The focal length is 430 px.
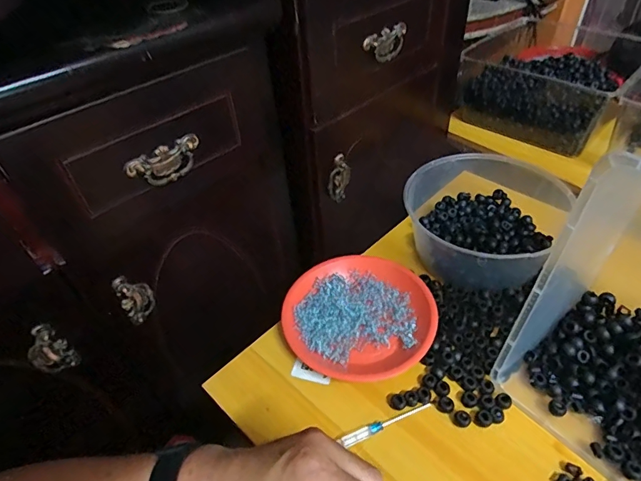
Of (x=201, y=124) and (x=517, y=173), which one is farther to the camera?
(x=517, y=173)

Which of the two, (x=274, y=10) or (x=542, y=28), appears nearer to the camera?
(x=274, y=10)

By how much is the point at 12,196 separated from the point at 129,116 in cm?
13.7

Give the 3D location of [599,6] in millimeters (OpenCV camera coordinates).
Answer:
(1202, -1007, 1832)

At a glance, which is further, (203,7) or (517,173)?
(517,173)

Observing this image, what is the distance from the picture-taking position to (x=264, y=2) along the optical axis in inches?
18.70

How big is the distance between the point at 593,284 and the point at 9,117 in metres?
0.624

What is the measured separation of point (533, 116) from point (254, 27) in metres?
0.568

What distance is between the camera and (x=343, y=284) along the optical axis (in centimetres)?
60.9

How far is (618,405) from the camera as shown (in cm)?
43.8

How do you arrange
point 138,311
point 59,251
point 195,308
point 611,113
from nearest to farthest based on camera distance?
point 59,251, point 138,311, point 195,308, point 611,113

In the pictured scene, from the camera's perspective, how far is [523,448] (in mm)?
448

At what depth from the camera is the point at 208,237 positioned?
2.051 feet

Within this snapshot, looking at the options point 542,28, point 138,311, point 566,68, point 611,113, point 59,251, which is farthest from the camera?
point 542,28

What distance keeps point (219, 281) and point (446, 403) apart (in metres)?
0.373

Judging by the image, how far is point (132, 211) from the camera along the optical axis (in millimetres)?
524

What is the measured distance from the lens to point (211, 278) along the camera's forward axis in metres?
0.661

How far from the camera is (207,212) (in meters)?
0.599

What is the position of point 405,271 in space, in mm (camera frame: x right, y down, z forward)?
(121, 43, 610)

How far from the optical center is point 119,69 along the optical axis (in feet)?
1.376

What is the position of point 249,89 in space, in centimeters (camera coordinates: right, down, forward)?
(-8.9, -19.0, 54.9)

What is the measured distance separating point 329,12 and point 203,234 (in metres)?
0.334

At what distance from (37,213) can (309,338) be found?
0.330m
